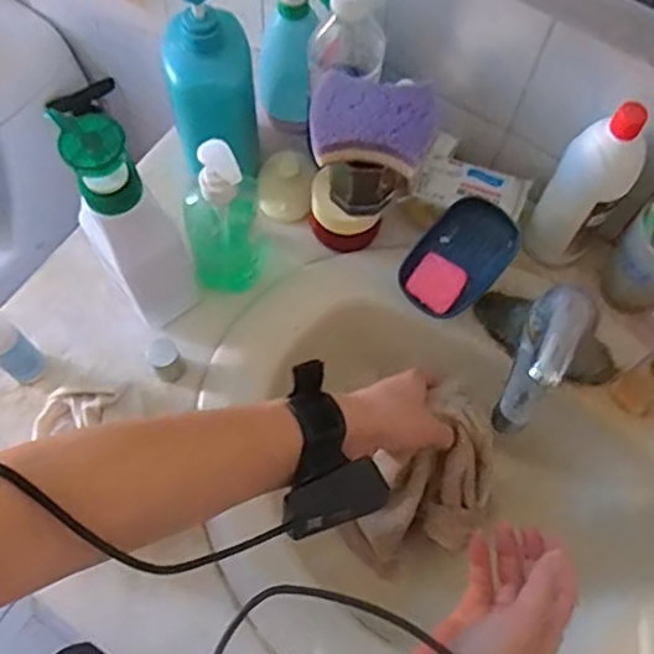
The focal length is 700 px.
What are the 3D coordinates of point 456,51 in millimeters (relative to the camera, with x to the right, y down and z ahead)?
(117, -248, 628)

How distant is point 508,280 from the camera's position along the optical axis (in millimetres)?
718

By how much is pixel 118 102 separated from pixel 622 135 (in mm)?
800

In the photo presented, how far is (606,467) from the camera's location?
0.66 meters

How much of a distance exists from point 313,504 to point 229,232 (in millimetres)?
289

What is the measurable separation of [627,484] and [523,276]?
22.3 centimetres

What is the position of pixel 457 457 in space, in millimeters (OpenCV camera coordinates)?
(104, 104, 554)

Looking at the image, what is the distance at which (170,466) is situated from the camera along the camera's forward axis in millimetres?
380

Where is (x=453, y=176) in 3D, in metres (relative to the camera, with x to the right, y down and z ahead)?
(0.124, -0.147, 0.681)

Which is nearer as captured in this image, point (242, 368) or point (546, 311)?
point (546, 311)

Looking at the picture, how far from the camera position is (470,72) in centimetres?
64.3

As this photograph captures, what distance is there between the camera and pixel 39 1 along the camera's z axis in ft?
3.37

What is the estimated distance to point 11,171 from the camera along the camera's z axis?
1.09 metres

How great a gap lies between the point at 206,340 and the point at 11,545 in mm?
365

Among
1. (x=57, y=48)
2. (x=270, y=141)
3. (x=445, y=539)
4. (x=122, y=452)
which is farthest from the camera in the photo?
(x=57, y=48)

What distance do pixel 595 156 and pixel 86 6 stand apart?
78.9 centimetres

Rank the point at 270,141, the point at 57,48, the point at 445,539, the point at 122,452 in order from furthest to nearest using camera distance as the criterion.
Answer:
the point at 57,48
the point at 270,141
the point at 445,539
the point at 122,452

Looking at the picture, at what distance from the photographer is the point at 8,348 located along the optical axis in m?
0.57

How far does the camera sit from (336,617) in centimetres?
58.4

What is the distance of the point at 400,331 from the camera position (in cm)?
66.2

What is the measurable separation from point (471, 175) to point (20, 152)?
739mm

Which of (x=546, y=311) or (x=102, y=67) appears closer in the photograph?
(x=546, y=311)

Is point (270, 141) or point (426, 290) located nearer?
point (426, 290)
